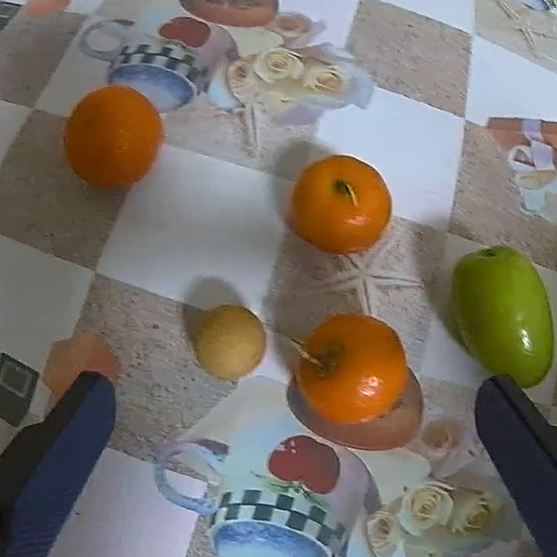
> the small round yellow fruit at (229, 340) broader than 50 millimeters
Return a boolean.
False
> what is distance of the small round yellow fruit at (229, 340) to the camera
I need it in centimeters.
14.9 centimeters.
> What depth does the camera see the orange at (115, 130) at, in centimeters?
15.6 centimeters.
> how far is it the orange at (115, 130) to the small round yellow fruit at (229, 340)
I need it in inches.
3.3 inches.
